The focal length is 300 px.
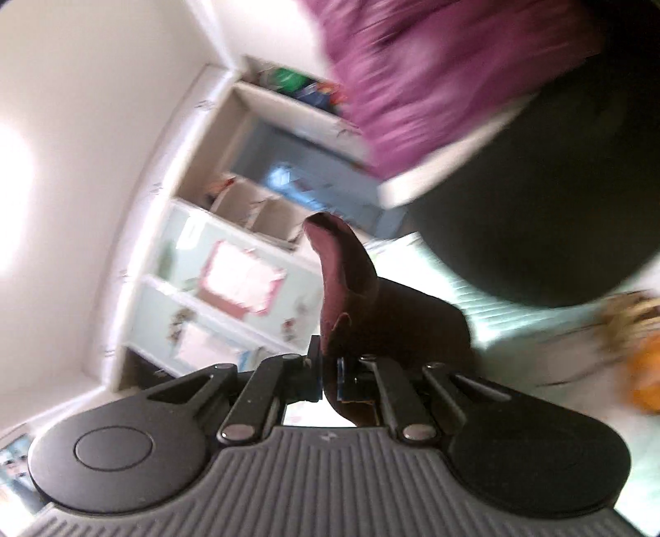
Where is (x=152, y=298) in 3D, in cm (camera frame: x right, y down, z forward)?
(-163.9, 29.5, 247.9)

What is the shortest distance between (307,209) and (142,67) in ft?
6.772

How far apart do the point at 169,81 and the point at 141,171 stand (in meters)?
0.872

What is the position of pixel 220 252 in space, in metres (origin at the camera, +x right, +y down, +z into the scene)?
(-0.938, -0.122, 2.492)

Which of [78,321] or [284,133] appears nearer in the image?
[78,321]

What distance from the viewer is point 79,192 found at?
1.747 m

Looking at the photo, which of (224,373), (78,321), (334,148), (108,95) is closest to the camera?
(224,373)

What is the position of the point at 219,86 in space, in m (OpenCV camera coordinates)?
(-1.049, -1.682, 2.399)

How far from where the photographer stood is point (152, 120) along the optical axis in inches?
85.93

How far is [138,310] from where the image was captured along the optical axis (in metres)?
2.478

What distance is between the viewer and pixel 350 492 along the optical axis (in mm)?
42

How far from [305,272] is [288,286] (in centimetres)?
17.7

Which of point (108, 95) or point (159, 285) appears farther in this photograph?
point (159, 285)

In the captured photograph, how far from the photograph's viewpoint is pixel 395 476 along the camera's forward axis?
0.045 m

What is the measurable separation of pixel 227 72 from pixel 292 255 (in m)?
1.876

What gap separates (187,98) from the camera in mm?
2401

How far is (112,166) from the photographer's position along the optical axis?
1.987 metres

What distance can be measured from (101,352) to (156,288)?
1058 millimetres

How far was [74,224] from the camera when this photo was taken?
181.0 centimetres

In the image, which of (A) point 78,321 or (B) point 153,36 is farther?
(A) point 78,321

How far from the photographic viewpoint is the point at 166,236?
2.466 m

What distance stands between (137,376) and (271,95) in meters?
3.036

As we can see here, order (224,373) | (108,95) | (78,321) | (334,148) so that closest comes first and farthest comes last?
(224,373) → (108,95) → (78,321) → (334,148)
